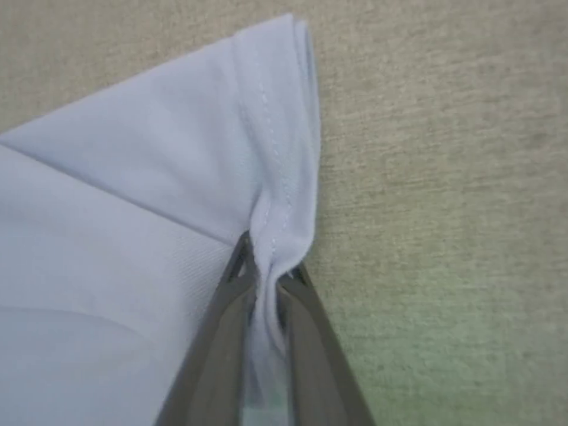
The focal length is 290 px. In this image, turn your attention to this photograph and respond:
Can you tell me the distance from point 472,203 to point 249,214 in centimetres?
6.4

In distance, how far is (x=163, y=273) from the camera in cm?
10.0

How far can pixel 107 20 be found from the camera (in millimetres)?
108

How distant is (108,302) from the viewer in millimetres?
106

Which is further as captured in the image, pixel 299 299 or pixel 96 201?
pixel 96 201

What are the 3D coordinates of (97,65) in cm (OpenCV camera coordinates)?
(-7.3, -5.8, 10.8)

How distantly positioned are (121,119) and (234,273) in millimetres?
67

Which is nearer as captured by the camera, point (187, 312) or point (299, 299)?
point (299, 299)

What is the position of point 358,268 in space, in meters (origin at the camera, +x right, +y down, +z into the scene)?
(0.022, 0.017, 0.091)

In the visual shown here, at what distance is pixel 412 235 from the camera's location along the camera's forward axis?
8.9cm

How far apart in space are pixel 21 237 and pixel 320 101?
13.0 centimetres

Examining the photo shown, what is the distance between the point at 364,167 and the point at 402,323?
0.047 metres

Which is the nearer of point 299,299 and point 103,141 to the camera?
point 299,299

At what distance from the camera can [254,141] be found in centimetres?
8.9

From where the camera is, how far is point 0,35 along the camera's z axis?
12.2 cm

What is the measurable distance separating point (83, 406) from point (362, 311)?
0.120m

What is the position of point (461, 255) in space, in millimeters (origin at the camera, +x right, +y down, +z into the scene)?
(50, 12, 87)

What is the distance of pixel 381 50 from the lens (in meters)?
0.089

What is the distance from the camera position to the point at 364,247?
0.298 feet

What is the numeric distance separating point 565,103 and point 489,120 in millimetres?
19

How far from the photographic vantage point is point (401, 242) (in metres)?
0.089
